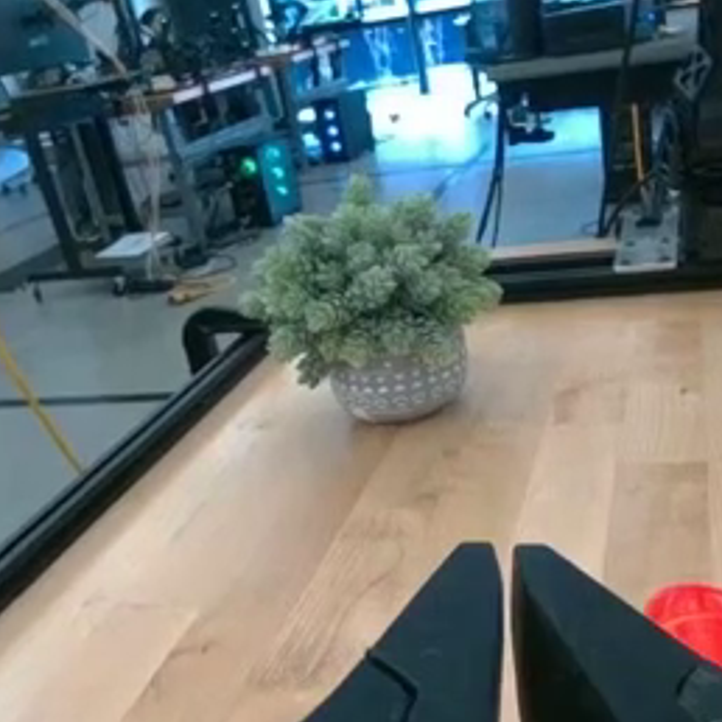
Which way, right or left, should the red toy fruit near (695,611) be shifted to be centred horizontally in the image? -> left
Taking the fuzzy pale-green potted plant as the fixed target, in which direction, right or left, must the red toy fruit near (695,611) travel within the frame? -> left
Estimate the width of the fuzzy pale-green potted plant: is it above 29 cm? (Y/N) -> N
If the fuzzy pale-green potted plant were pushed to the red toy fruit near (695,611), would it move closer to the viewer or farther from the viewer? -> closer
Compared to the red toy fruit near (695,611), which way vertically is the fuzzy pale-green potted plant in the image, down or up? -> up
